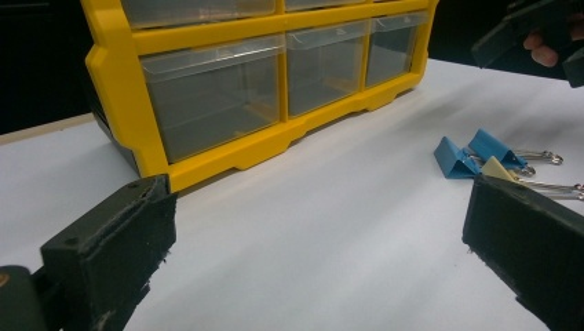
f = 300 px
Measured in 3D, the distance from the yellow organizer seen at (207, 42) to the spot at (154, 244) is 7 inches.
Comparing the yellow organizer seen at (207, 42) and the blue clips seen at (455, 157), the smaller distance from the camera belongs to the yellow organizer.
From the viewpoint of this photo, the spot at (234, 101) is 10 inches away.
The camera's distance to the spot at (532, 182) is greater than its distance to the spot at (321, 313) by 3 inches.
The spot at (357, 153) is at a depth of 11 inches.
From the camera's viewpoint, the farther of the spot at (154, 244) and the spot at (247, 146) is the spot at (247, 146).
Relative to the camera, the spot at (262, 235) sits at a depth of 8 inches.
